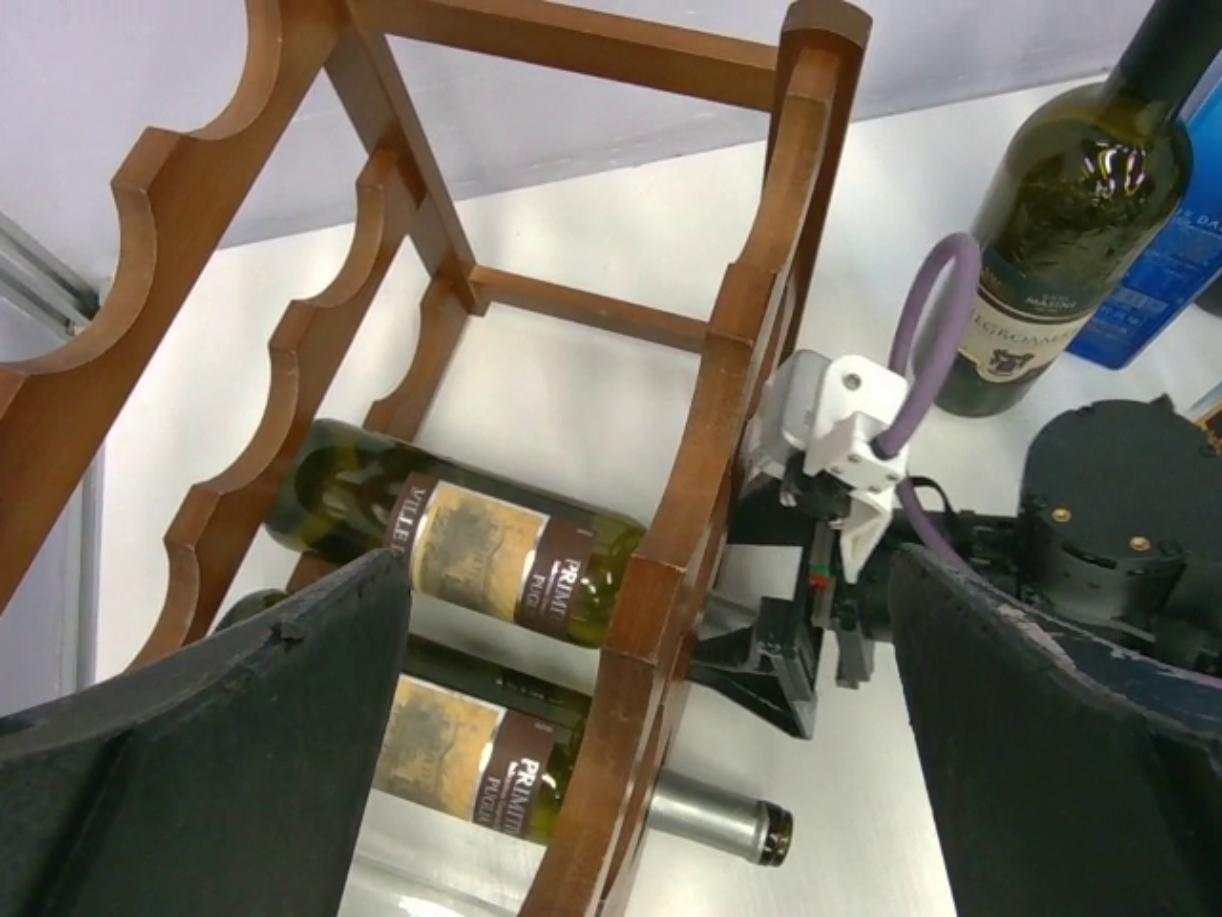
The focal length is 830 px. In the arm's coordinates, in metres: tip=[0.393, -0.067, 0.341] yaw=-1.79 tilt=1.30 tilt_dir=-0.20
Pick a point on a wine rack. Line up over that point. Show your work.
Wine rack: at (27, 428)
Spot straight below the gripper: (690, 739)
Gap right in the picture ≈ -0.188 m
Gap up in the picture ≈ 0.064 m
Picture right, in the arm's axes = (cos(yaw), sin(yaw)) = (cos(-1.79), sin(-1.79)) = (-0.217, -0.976)
Picture up, in the arm's axes = (-sin(yaw), cos(yaw)) = (0.976, -0.217)
Move = gap right · picture right + gap up · picture up = -0.188 · (-0.217, -0.976) + 0.064 · (0.976, -0.217) = (0.103, 0.170) m
New position = tip + move = (0.393, -0.067) + (0.103, 0.170) = (0.496, 0.103) m
Length of the move = √(0.103² + 0.170²) = 0.199 m
Lined up before the move (within 0.02 m)? 0.199 ≥ 0.02, so no
